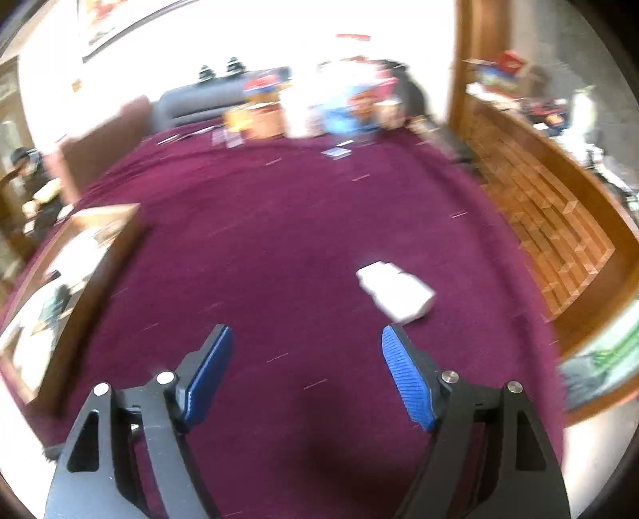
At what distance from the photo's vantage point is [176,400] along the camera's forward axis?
61mm

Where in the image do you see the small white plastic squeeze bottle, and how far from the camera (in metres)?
(393, 294), 0.196 metres

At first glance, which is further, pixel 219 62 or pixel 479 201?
pixel 219 62

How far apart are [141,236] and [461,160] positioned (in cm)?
124.5

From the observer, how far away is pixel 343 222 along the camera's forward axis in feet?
0.905

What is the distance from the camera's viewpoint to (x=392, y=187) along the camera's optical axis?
32.1cm

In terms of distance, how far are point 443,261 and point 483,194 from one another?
162mm

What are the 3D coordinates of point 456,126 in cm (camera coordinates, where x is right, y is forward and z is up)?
(91.1, 112.8, 83.0)

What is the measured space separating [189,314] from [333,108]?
0.425 metres

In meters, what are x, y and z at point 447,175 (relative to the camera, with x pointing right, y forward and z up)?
(0.209, 0.307, 0.129)

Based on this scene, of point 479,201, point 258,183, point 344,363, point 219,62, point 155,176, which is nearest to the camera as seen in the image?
point 344,363

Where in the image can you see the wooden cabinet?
(559, 224)

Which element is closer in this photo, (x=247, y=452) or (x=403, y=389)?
(x=403, y=389)

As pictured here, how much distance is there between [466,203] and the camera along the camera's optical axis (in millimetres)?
274

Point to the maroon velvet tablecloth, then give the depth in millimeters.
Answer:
[280,240], 263 millimeters

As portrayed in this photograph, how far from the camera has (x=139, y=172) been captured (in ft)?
1.452

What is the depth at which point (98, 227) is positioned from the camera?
30.1cm

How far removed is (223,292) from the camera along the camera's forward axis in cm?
22.1

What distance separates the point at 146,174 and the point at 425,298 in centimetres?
55.3

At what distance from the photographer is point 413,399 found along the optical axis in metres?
0.071
